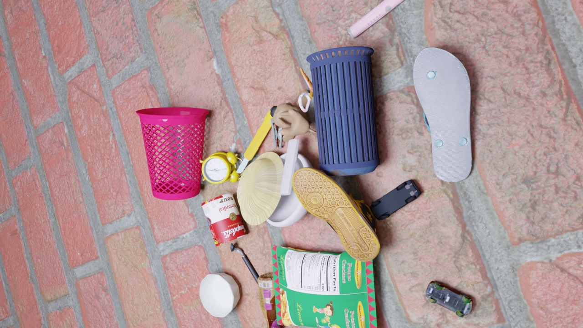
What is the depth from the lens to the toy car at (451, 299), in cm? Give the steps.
Edges: (426, 288), (471, 310)
Real size parallel to the image plane ≈ 10.1 cm
Apparent size = √((471 − 426)² + (310 − 288)²) = 50 px
Focal length ≈ 420 px
Depth = focal length × real size ÷ apparent size = 420 × 10.1 ÷ 50 = 84.8 cm
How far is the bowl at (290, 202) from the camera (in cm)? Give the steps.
Edges: (307, 159), (275, 226)
Real size parallel to the image plane ≈ 17.4 cm
Apparent size = √((307 − 275)² + (226 − 159)²) = 74 px
Depth = focal length × real size ÷ apparent size = 420 × 17.4 ÷ 74 = 98.8 cm
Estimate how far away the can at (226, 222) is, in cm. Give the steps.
Edges: (216, 197), (231, 241)
Real size parallel to the image plane ≈ 12.2 cm
Apparent size = √((231 − 216)² + (241 − 197)²) = 46 px
Depth = focal length × real size ÷ apparent size = 420 × 12.2 ÷ 46 = 111.4 cm
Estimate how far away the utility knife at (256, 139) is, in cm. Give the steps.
Edges: (273, 113), (238, 173)
Real size parallel to the image plane ≈ 17.4 cm
Apparent size = √((273 − 238)² + (173 − 113)²) = 69 px
Depth = focal length × real size ÷ apparent size = 420 × 17.4 ÷ 69 = 105.9 cm
